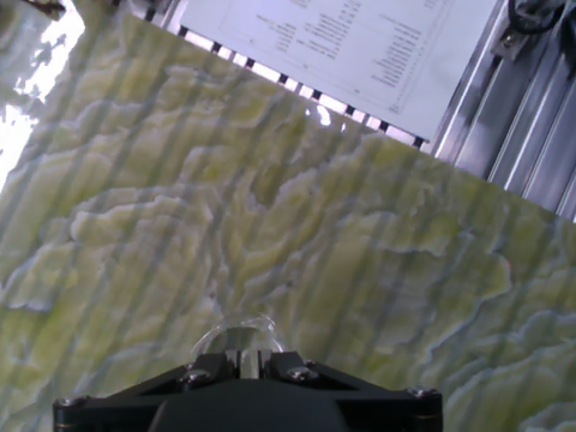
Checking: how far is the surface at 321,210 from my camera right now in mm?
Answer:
567 millimetres
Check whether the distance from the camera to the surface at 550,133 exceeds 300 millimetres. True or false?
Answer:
True
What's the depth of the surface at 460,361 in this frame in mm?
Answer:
564 millimetres
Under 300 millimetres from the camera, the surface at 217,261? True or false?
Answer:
False
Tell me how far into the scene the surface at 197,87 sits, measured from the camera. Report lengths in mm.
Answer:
569 millimetres
